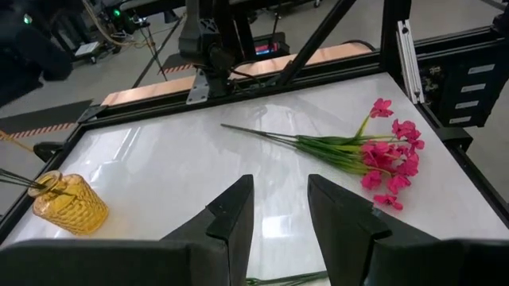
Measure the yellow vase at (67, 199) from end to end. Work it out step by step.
Actual size ~ 9.9 cm
Endpoints: (44, 188), (104, 219)
Apparent size = sqrt((104 - 44)**2 + (219 - 188)**2) = 68 px
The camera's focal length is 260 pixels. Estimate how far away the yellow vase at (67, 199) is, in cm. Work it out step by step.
Distance from the camera = focal length * actual size / apparent size = 260 * 9.9 / 68 = 37.9 cm
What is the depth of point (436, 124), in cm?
41.6
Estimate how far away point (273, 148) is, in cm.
45.7
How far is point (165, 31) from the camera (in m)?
3.786
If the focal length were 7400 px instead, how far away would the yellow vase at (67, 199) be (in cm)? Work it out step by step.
Distance from the camera = focal length * actual size / apparent size = 7400 * 9.9 / 68 = 1077.4 cm
